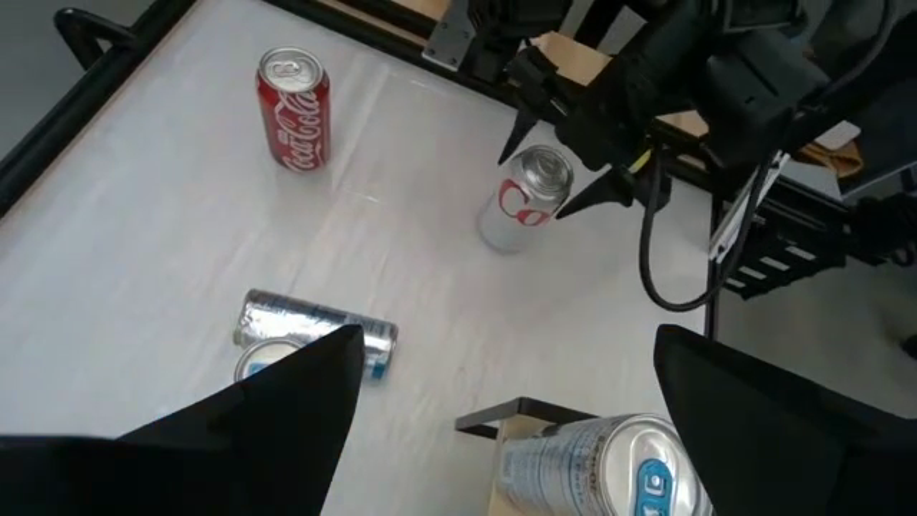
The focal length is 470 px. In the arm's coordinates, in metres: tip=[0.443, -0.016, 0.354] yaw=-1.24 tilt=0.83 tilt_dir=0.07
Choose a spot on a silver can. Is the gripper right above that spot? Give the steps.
Silver can: at (599, 466)
Where the gripper would land: (371, 447)
Offset right in the image ≈ 0.068 m
Offset up in the image ≈ -0.024 m
Image right, in the arm's axes = (cos(yaw), sin(yaw)) = (cos(-1.24), sin(-1.24)) = (0.325, -0.946)
Image up, in the arm's axes = (-sin(yaw), cos(yaw)) = (0.946, 0.325)
Move = offset right · image right + offset up · image up = 0.068 · (0.325, -0.946) + (-0.024) · (0.946, 0.325) = (-0.001, -0.072) m
Goal = tip + move = (0.443, -0.016) + (-0.001, -0.072) = (0.442, -0.088) m
Length of the move = √((-0.001)² + (-0.072)²) = 0.072 m
Lined up (within 0.02 m)? 0.072 ≥ 0.02, so no
